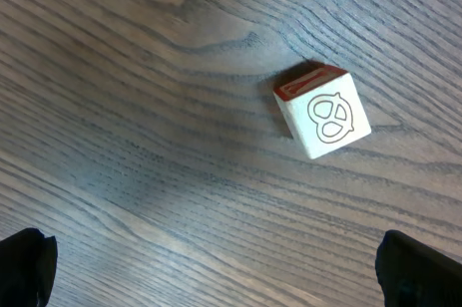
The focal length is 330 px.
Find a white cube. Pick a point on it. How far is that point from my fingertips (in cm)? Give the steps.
Where the fingertips would meet: pixel (201, 249), depth ≈ 9.5 cm
White cube: pixel (319, 102), depth ≈ 13.8 cm
Forward = object depth - fingertip depth = 13.8 - 9.5 = 4.3 cm
Right of the fingertips ≈ 5.0 cm
Down from the fingertips ≈ -4.8 cm
Distance = √(forward² + right² + down²) = √(4.3² + 5.0² + (-4.8)²) = 8.2 cm
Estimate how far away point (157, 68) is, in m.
0.164
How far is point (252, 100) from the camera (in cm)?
16.9
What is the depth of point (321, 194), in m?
0.186
